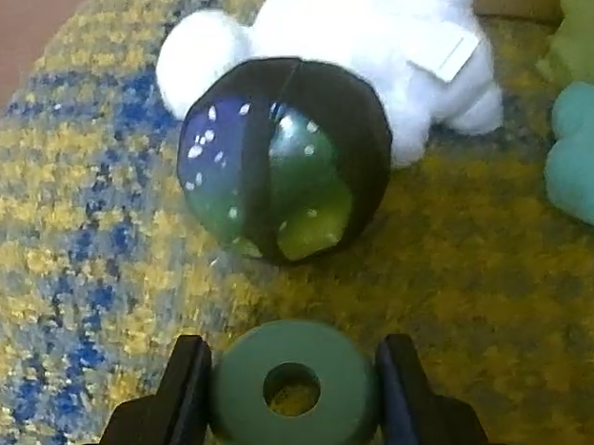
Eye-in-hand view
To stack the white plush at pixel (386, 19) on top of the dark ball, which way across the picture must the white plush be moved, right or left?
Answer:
left
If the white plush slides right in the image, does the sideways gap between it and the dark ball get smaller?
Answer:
no
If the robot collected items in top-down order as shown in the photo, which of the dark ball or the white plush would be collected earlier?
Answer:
the white plush
